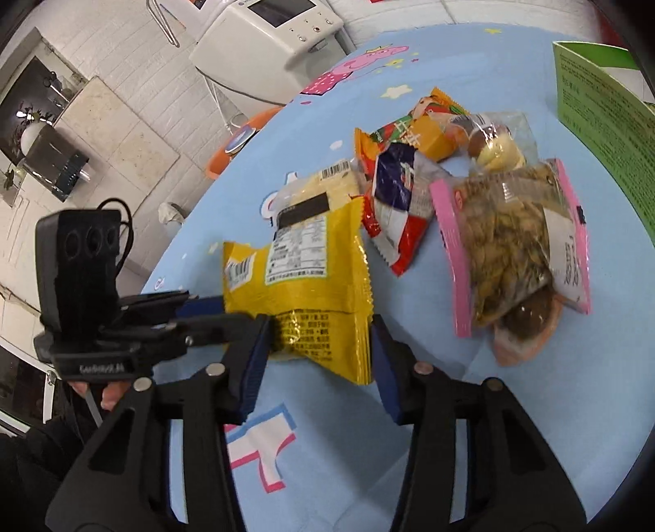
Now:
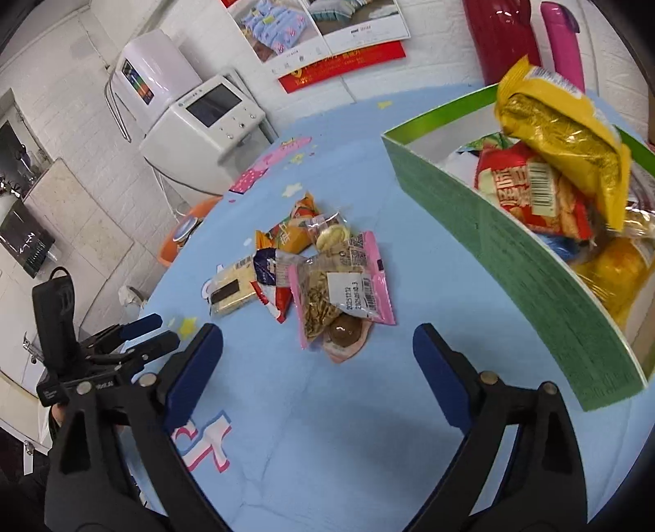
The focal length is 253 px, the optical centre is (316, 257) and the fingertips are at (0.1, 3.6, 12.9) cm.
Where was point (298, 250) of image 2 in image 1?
[435, 161]
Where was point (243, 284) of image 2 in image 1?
[337, 202]
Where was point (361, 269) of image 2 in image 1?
[569, 215]
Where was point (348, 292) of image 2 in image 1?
[568, 252]
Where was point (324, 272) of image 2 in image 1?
[534, 205]
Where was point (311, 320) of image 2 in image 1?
[501, 290]
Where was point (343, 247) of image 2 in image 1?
[546, 171]
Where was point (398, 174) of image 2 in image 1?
[565, 100]
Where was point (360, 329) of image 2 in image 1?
[548, 314]
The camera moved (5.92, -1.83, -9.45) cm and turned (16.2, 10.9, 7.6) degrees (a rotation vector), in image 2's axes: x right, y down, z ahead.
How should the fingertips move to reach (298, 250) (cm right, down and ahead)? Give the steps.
Match in image 1: (435, 161)
Lens distortion: too large to triangulate
Depth by eye ≈ 26.9 cm
Right of the camera = (x - centre x) × depth / focal length = (298 - 316) × 26.9 / 253 = -1.9 cm
Down from the camera = (y - centre y) × depth / focal length = (250 - 257) × 26.9 / 253 = -0.7 cm
From the fingertips = (right, down, depth) - fingertips = (-1.9, -0.7, 26.9) - (0.1, 3.6, 12.9) = (-2.0, -4.3, 14.0) cm
If I closed now, would that point be between the fingertips? no
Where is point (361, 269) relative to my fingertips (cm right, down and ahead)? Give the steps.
Match in image 1: (569, 215)
Lens distortion: too large to triangulate
Depth by eye ≈ 18.4 cm
Right of the camera = (x - centre x) × depth / focal length = (361 - 316) × 18.4 / 253 = 3.3 cm
Down from the camera = (y - centre y) × depth / focal length = (269 - 257) × 18.4 / 253 = 0.9 cm
From the fingertips = (right, down, depth) - fingertips = (3.3, 0.9, 18.4) - (0.1, 3.6, 12.9) = (3.2, -2.7, 5.5) cm
If I closed now, would that point be between the fingertips? no
